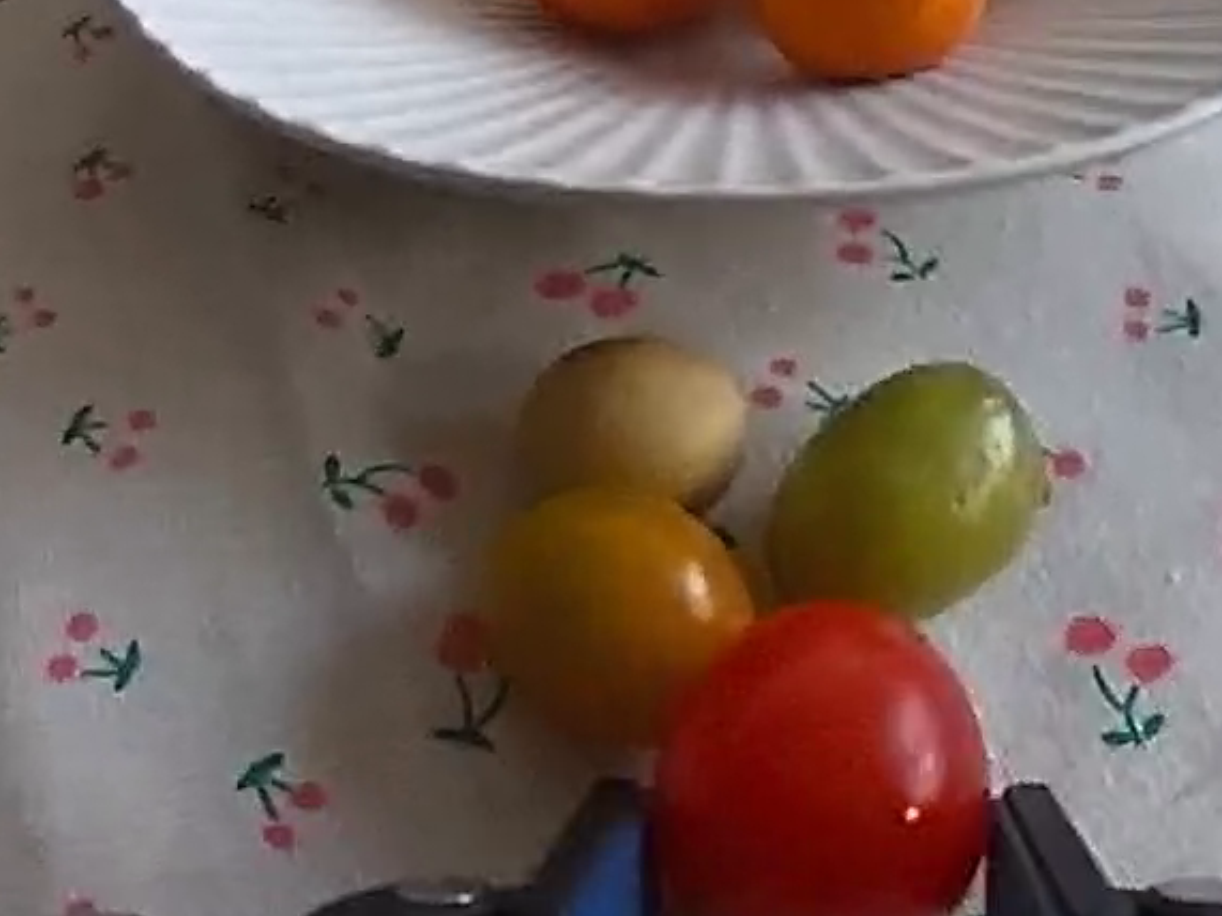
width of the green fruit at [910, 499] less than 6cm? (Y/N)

Y

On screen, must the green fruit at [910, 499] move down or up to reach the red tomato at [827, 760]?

down

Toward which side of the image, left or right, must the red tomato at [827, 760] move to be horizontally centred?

left

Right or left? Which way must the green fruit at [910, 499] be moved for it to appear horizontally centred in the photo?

left

